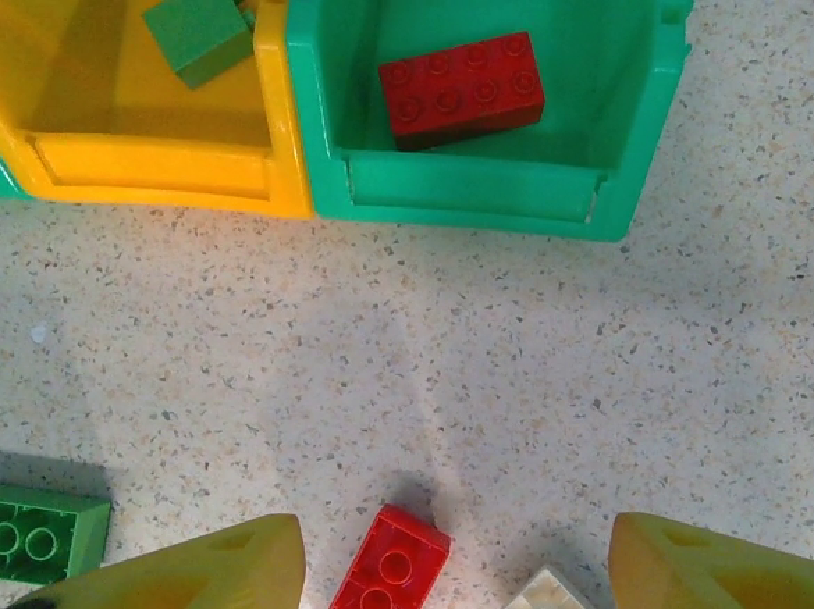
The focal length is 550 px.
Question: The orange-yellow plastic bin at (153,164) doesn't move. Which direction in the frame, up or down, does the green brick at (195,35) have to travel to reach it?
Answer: down

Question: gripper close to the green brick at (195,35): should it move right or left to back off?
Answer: right

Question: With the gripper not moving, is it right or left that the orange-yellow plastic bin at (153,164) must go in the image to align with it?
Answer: right

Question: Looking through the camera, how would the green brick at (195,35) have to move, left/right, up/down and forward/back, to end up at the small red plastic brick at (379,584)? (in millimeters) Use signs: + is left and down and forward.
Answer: -83, +227, -23

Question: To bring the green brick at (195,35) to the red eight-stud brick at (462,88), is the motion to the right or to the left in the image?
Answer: right

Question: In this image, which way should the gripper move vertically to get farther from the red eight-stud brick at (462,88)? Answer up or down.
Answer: down

